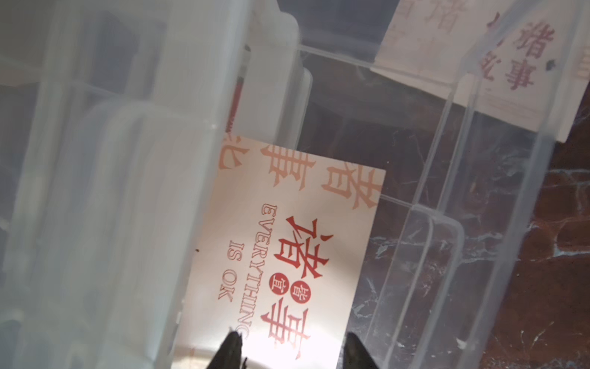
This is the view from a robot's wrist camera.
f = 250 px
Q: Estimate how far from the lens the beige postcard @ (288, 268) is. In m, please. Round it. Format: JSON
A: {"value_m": 0.14}
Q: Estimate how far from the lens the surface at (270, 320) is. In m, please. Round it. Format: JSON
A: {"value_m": 0.14}
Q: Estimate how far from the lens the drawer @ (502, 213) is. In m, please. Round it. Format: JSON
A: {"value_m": 0.19}
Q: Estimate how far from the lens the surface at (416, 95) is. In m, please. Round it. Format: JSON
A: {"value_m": 0.20}
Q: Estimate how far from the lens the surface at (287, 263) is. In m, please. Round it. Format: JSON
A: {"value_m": 0.14}
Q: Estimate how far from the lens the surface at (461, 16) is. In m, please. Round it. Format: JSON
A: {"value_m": 0.20}
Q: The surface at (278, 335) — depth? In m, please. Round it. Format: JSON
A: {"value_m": 0.14}
